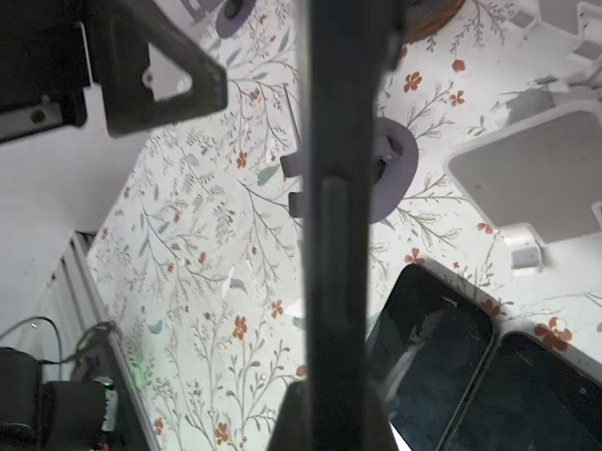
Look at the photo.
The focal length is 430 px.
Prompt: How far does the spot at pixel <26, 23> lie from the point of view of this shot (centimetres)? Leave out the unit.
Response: 15.9

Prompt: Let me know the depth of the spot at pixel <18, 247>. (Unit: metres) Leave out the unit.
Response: 0.674

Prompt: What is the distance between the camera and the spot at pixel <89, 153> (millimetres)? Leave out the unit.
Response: 668

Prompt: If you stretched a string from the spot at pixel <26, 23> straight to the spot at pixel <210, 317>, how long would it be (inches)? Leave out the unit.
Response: 12.2

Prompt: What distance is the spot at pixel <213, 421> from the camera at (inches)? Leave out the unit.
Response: 15.3

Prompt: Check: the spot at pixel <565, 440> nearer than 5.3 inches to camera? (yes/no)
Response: No.

